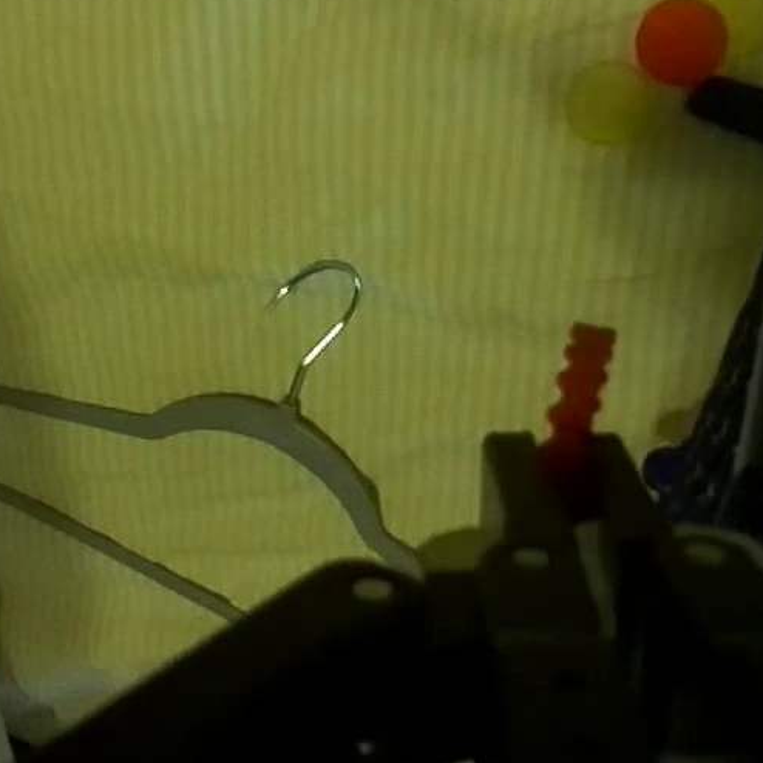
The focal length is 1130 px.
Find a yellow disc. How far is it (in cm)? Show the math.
Location: (607, 99)
Endpoints: (564, 104), (652, 104)
Apparent span = 652 - 564 = 88 px
Physical span ≈ 3.2 cm
Distance from the camera = focal length × physical span / apparent span = 1130 × 3.2 / 88 = 41.1 cm
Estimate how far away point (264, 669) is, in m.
0.106
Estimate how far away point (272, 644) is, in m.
0.110
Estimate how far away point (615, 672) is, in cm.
9.9
